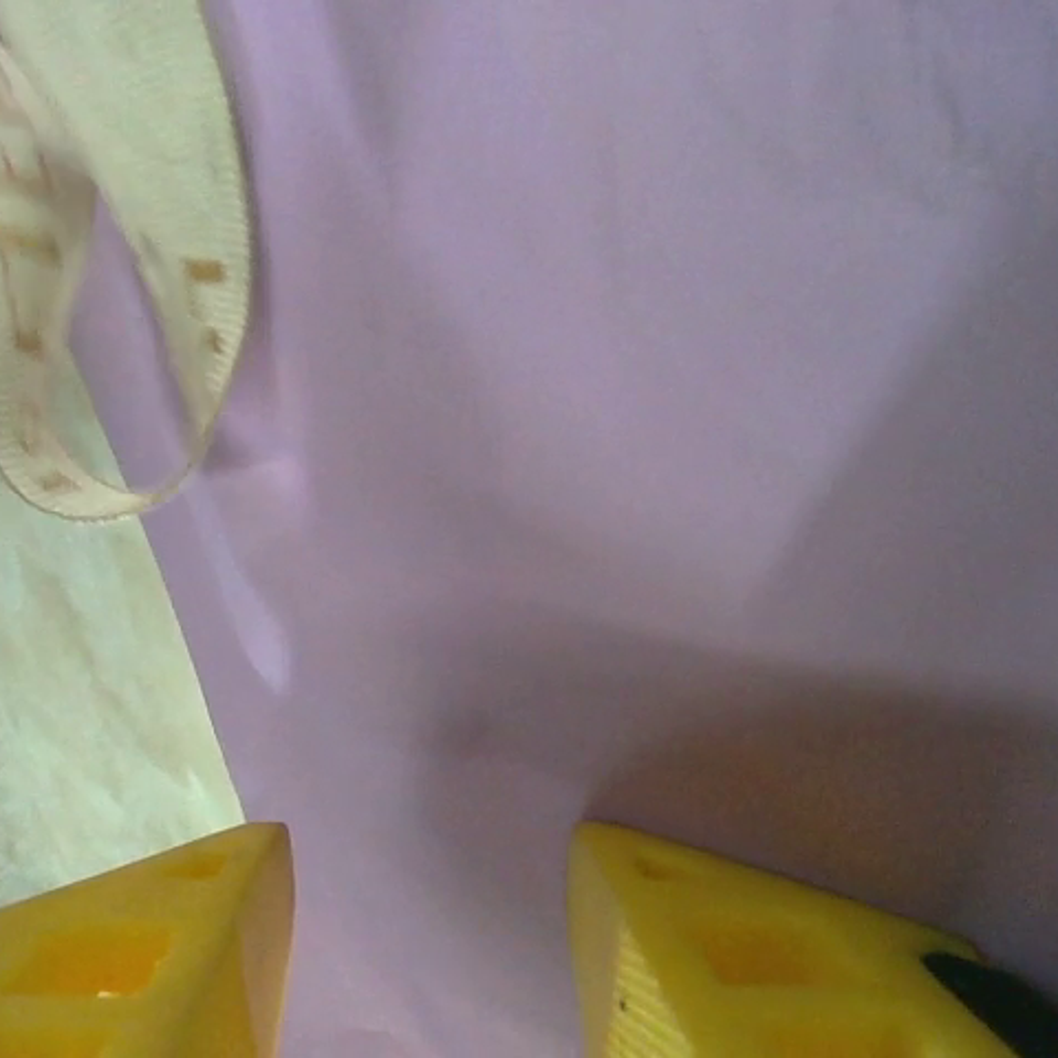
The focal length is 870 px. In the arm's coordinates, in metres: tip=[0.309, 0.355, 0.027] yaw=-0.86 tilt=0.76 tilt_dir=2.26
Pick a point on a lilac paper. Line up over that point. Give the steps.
Lilac paper: pixel (646, 397)
Going straight down, the gripper lands at: (518, 795)
Error right in the picture ≈ 0.010 m
Error up in the picture ≈ 0.050 m
Picture right, in the arm's axes = (cos(yaw), sin(yaw)) = (cos(-0.86), sin(-0.86)) = (0.652, -0.758)
Picture up, in the arm's axes = (-sin(yaw), cos(yaw)) = (0.758, 0.652)
Move = error right · picture right + error up · picture up = 0.010 · (0.652, -0.758) + 0.050 · (0.758, 0.652) = (0.044, 0.025) m
New position = tip + move = (0.309, 0.355) + (0.044, 0.025) = (0.353, 0.380) m
Distance to move = √(0.044² + 0.025²) = 0.051 m
Lined up already (within 0.02 m)? 0.051 ≥ 0.02, so no
